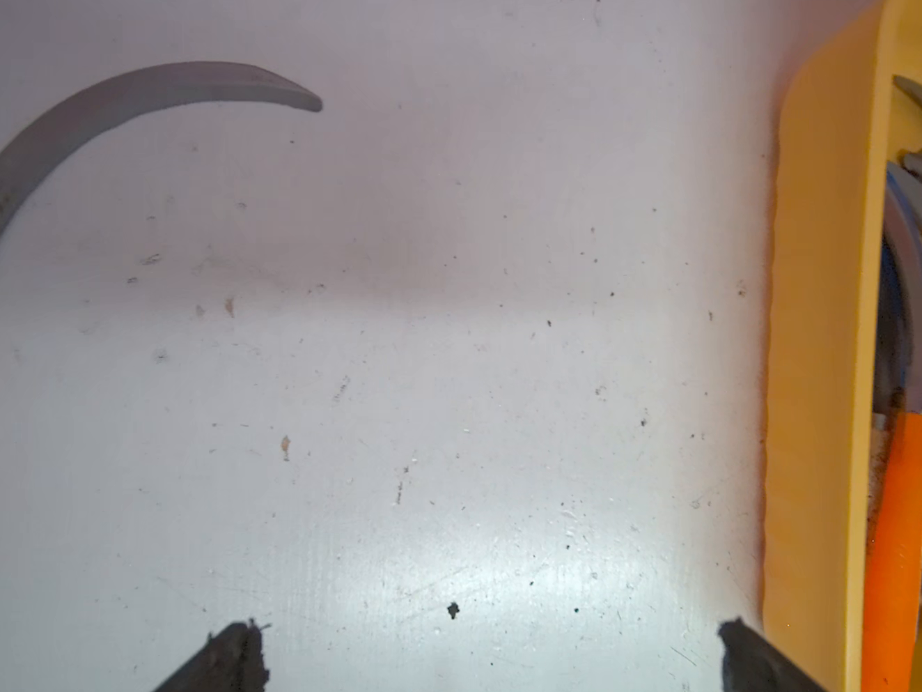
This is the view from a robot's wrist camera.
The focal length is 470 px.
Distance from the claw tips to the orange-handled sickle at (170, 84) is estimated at 23.5 centimetres.
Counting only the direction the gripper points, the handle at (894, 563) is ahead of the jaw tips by 11.2 centimetres.
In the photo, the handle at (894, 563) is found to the right of the gripper.
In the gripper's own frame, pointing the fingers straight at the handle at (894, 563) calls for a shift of 21.1 centimetres to the right and 9.4 centimetres down.
